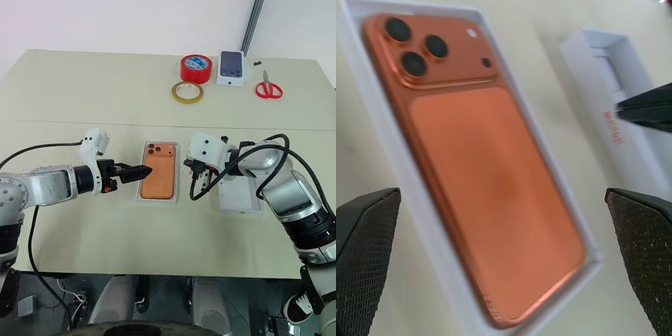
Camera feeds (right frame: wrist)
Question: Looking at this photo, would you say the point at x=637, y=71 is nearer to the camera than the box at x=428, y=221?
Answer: no

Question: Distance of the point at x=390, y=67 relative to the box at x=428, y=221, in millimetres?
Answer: 72 millimetres

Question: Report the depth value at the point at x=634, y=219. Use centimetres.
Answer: 8.9 centimetres

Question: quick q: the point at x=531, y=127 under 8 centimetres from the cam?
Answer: no

